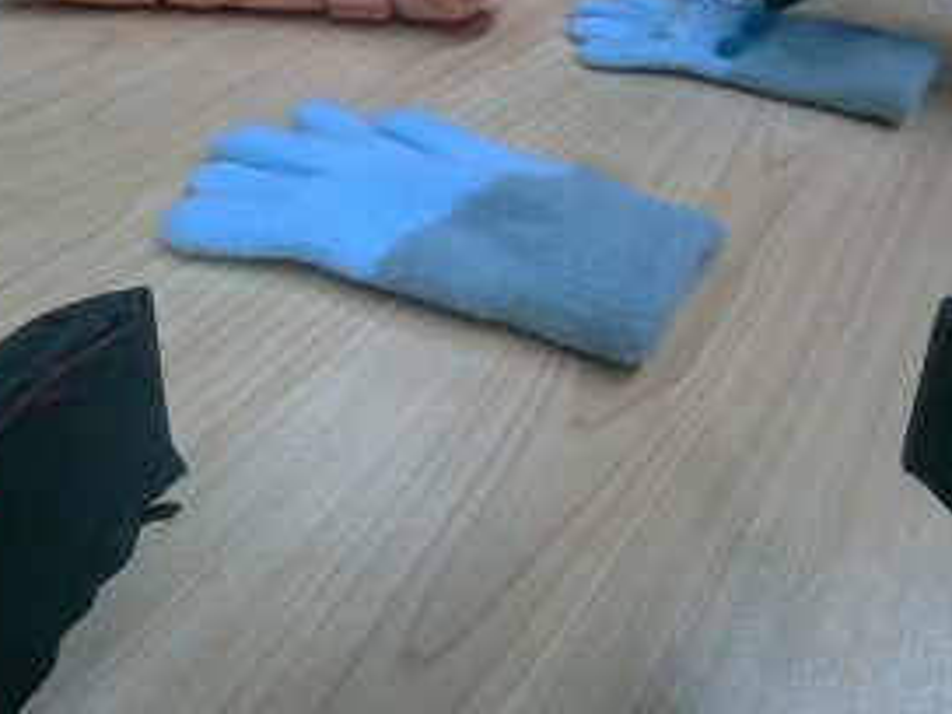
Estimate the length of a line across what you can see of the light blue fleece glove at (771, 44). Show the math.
Physical size: about 13.1 cm
Opposite edges: (577, 8), (928, 74)
Size in pixels = sqrt((928 - 577)^2 + (74 - 8)^2) = 357 px
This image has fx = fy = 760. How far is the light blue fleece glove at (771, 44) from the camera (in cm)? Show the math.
Distance = focal length * physical size / size in pixels = 760 * 13.1 / 357 = 27.9 cm
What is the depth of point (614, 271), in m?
0.170
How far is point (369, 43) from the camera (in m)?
0.285
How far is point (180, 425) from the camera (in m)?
0.151
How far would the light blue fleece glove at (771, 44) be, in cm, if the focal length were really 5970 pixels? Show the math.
Distance = focal length * physical size / size in pixels = 5970 * 13.1 / 357 = 219.1 cm
